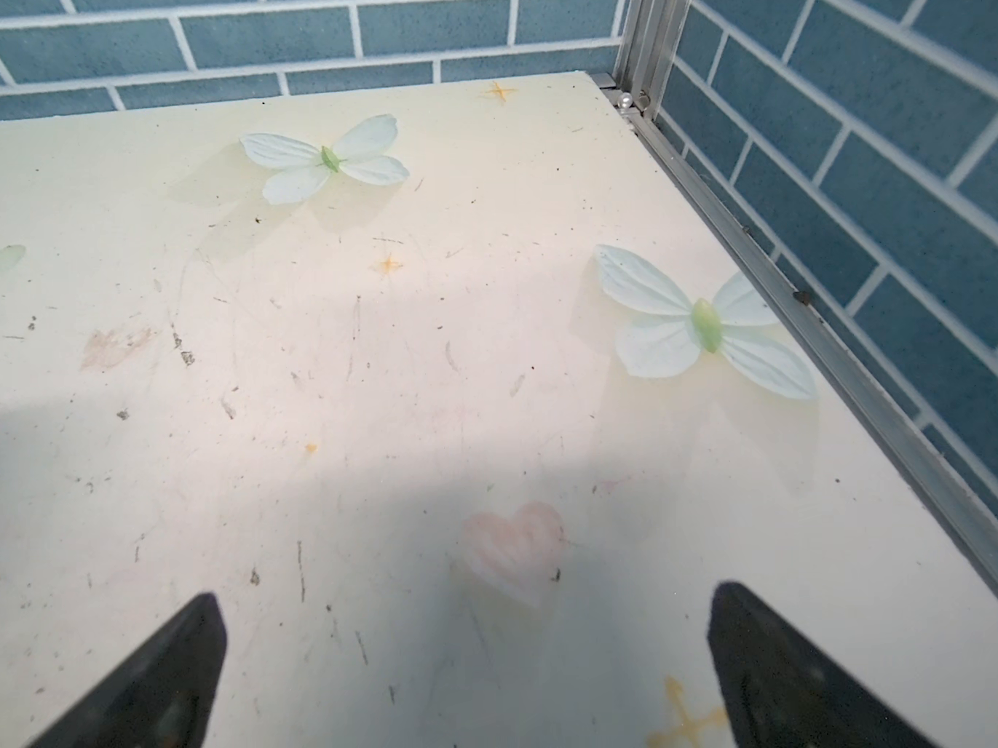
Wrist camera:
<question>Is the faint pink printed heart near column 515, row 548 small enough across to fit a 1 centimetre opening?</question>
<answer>no</answer>
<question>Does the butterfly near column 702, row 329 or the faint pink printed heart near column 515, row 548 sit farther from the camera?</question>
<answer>the butterfly</answer>
